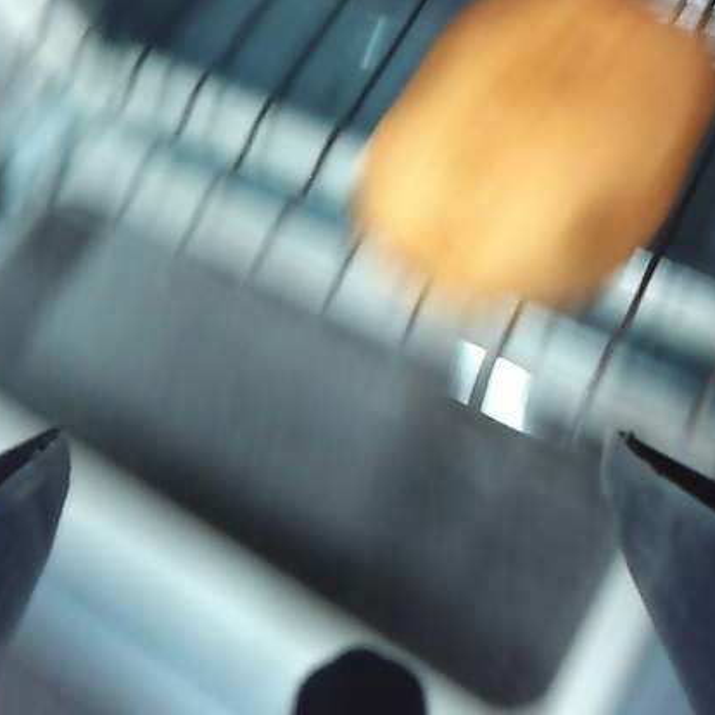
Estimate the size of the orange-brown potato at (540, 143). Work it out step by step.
Actual size: about 7.2 cm
Endpoints: (432, 281), (654, 1)
Size in the image = sqrt((654 - 432)^2 + (281 - 1)^2) = 357 px
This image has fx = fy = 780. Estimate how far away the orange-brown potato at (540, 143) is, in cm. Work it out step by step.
Depth = focal length * actual size / size in the image = 780 * 7.2 / 357 = 15.7 cm
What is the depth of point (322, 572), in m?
0.246
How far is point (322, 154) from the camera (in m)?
0.264
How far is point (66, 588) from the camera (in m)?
0.258
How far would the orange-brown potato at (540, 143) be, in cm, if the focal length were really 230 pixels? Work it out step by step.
Depth = focal length * actual size / size in the image = 230 * 7.2 / 357 = 4.6 cm
